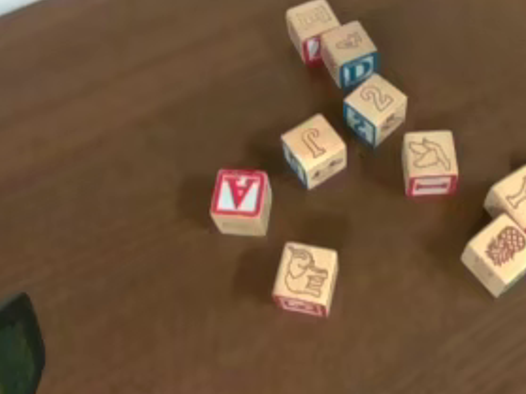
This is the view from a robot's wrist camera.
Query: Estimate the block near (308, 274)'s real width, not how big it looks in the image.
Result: approx. 3.1 cm
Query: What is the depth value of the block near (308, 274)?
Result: approx. 33.7 cm
